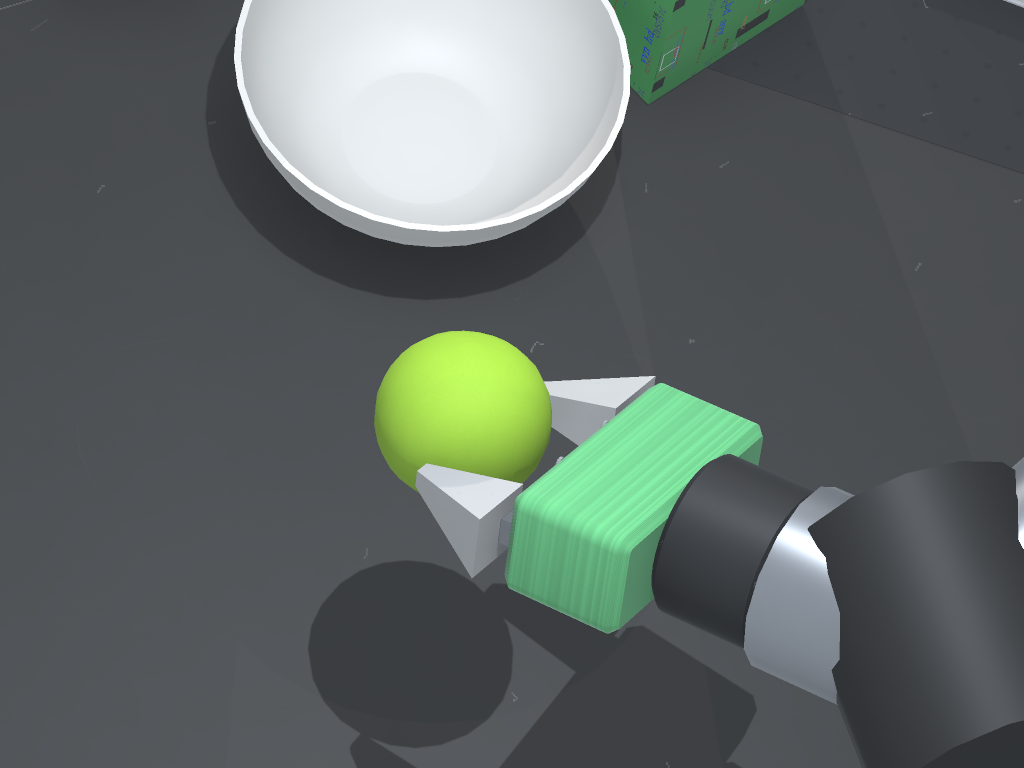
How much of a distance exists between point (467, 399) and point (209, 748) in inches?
8.83

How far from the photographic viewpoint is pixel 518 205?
1898mm

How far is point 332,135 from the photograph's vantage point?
191.9cm

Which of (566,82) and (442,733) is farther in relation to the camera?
(566,82)

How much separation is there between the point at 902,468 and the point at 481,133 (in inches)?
9.76

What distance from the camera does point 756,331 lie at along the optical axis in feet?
6.23

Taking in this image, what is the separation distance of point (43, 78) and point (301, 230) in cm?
14.0

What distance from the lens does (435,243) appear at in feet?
6.06

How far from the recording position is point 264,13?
6.213 ft

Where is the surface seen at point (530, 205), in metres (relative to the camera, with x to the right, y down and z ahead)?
(0.008, -0.080, 1.890)

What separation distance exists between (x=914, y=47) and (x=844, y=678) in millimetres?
504

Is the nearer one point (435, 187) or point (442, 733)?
point (442, 733)

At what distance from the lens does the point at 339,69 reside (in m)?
1.93

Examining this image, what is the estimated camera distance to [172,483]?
1.83 m

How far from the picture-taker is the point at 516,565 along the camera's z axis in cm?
161.1

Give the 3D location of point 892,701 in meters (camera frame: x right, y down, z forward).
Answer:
(0.139, 0.116, 1.542)

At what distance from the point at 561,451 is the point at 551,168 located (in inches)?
5.37

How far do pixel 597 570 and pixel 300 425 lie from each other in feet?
0.95

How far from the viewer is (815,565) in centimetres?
157.2

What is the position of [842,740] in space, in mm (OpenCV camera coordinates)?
(141, 152, 1803)
